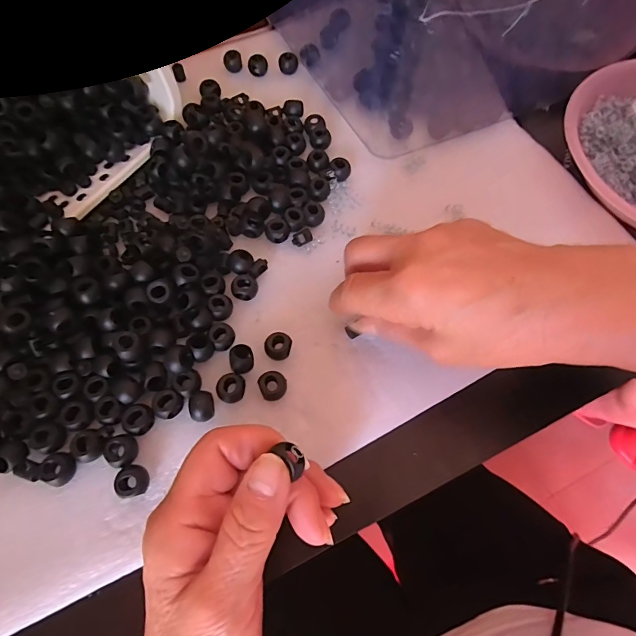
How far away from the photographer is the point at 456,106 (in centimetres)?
34.5

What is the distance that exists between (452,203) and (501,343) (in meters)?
0.162

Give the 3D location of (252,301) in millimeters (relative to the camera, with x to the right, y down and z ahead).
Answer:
(-44, -11, 281)

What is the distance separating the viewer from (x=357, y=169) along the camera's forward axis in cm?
32.4

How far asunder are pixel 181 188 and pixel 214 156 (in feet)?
0.115

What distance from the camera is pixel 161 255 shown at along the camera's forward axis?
0.277 meters

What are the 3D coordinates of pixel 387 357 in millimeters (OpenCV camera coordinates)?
(44, 26, 266)

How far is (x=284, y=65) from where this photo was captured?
369 millimetres

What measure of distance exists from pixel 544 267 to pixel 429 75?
243mm

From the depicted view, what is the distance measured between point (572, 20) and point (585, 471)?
0.912 metres

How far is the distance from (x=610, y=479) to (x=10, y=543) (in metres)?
1.082

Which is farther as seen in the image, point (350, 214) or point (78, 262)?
point (350, 214)

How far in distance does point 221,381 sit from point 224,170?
6.24 inches

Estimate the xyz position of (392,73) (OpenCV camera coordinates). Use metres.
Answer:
(0.062, -0.204, 0.346)

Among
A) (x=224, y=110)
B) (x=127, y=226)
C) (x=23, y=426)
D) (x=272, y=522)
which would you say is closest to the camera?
(x=272, y=522)

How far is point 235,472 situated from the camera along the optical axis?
0.619 feet

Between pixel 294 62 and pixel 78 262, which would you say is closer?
pixel 78 262

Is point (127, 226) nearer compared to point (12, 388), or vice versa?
point (12, 388)

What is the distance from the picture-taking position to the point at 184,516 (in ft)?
0.561

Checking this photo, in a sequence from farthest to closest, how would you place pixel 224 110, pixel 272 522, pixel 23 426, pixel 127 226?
pixel 224 110
pixel 127 226
pixel 23 426
pixel 272 522

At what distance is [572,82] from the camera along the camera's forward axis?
354 mm

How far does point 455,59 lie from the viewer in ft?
1.146

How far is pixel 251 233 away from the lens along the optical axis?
0.293 meters
